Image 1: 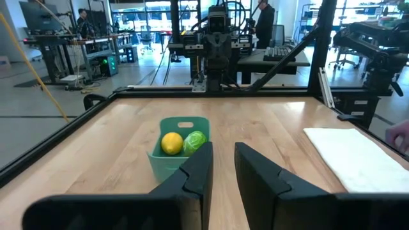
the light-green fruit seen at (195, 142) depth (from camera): 38 centimeters
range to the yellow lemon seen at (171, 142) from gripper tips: 29 centimeters
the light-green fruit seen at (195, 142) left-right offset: left 3 centimeters
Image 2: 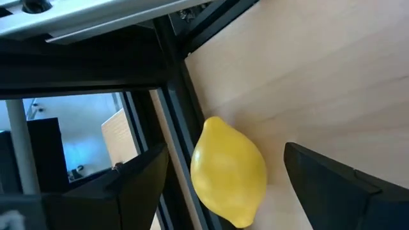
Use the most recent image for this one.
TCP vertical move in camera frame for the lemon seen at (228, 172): down
